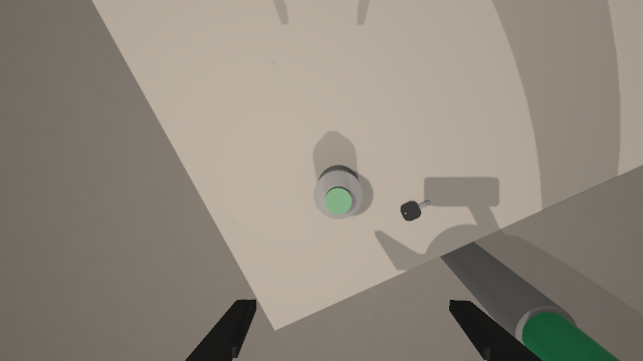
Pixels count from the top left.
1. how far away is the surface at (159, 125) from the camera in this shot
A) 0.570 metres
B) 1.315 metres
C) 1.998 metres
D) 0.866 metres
B
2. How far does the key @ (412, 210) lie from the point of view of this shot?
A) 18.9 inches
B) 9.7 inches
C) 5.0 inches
A
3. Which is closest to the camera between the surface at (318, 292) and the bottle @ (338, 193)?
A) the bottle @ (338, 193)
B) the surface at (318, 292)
A
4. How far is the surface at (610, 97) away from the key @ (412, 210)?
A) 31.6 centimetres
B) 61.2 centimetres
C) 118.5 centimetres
A
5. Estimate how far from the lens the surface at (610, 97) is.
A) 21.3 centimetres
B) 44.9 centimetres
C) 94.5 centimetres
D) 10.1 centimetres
B
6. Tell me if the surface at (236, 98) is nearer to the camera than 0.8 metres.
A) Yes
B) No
A
